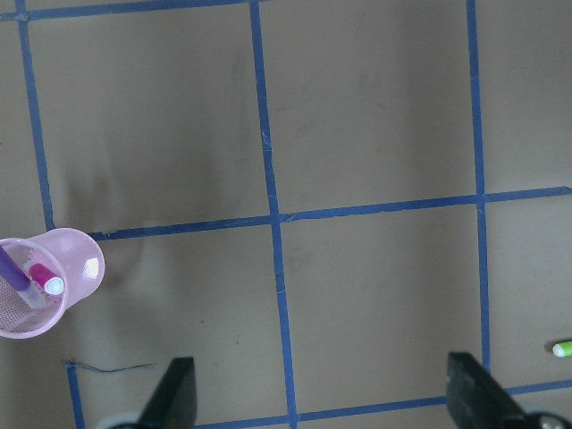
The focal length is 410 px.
Q1. What's the depth of the spot at pixel (133, 283) in this frame (meters)?
A1. The camera is 0.465 m from the spot at pixel (133, 283).

Q2. What's the distance from my viewpoint to the spot at pixel (220, 71) (meters)?
A2. Maybe 0.447 m.

Q3. Can you tell how far the spot at pixel (143, 303) is from the camera (meters)?
A3. About 0.468 m.

Q4. depth from camera for the spot at pixel (278, 127)
Use meters.
A4. Roughly 0.457 m from the viewpoint.

Q5. What's the length of the vector from the spot at pixel (81, 136) to the spot at pixel (460, 239) (meters)?
A5. Estimated: 0.440 m.

Q6. Let me know the depth of the spot at pixel (400, 12). Use meters.
A6. Somewhere near 0.451 m.

Q7. what is distance of the spot at pixel (460, 239) to the camera
Use meters.
A7. The spot at pixel (460, 239) sits about 0.481 m away.

Q8. Taking 0.84 m as the threshold, is the spot at pixel (81, 136) beyond it from the camera? Return a boolean.
A8. false

